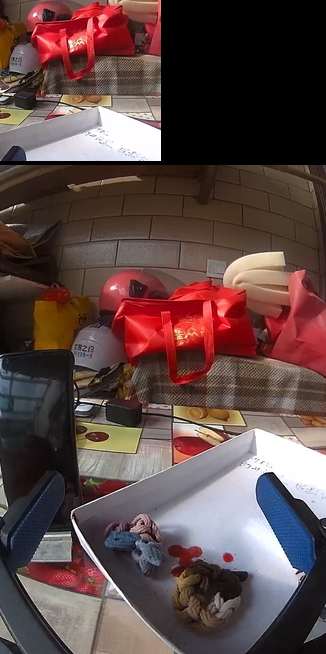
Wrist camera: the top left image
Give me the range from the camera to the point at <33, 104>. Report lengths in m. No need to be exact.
The camera is 0.50 m from the point at <33, 104>.
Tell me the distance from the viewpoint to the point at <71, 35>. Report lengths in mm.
Maybe 673 mm.
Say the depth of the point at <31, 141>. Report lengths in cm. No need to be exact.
29 cm from the camera.
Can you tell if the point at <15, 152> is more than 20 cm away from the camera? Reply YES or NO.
NO
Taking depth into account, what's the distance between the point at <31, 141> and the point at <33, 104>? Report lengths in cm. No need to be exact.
22 cm
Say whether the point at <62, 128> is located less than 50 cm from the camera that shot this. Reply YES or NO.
YES
